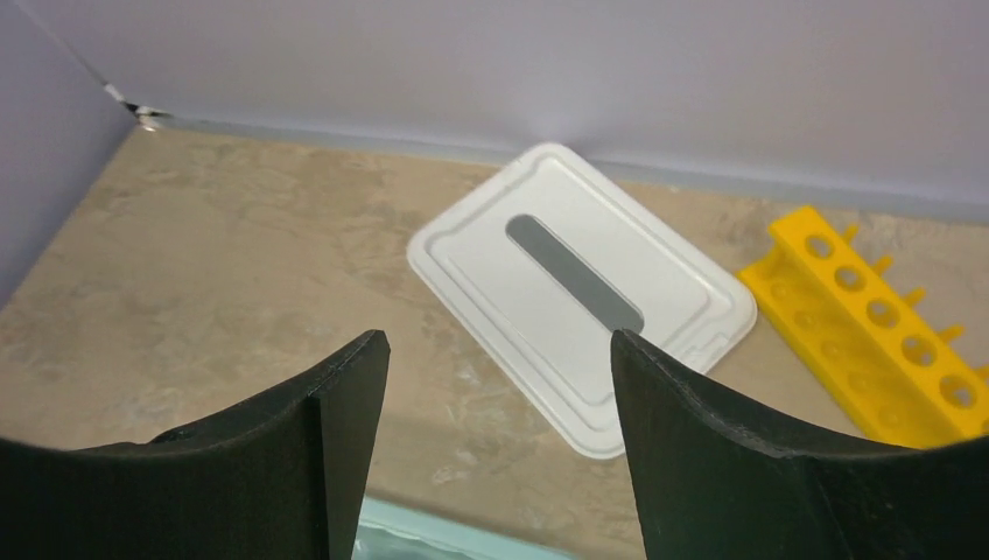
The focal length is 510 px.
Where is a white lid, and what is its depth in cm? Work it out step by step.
Location: (547, 259)
Opposite edges: (498, 363), (652, 215)
Span in pixels = sqrt((652 - 498)^2 + (363 - 215)^2) = 214 px
Physical span ≈ 21.0 cm
Depth = focal length * physical span / span in pixels = 510 * 21.0 / 214 = 50.0 cm
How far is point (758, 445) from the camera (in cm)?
6.7
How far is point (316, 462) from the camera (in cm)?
9.3
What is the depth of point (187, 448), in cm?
6.4
